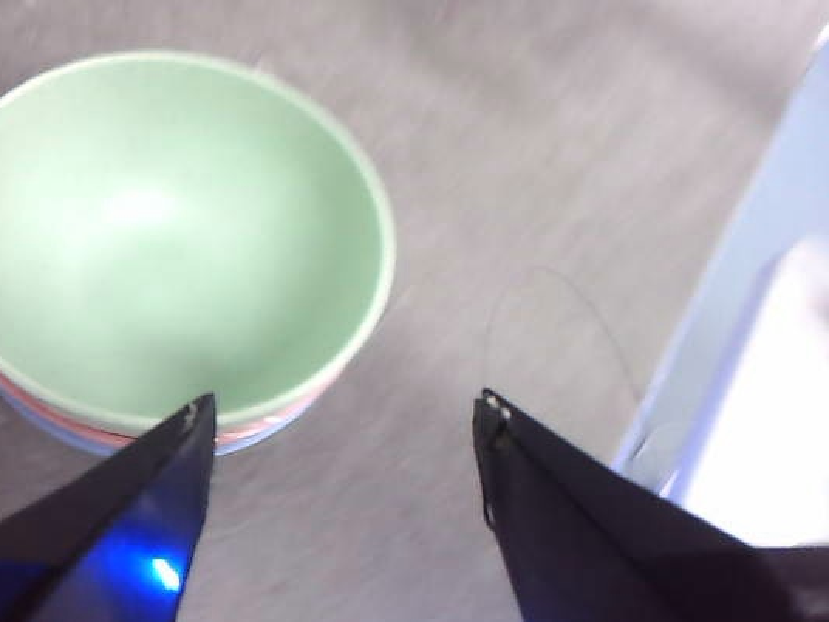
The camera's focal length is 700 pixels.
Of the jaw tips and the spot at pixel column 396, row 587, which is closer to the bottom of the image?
The spot at pixel column 396, row 587.
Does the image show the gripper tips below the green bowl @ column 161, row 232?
Yes.
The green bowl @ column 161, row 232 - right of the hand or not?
No.
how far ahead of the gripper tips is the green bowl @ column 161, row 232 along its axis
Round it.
20cm.
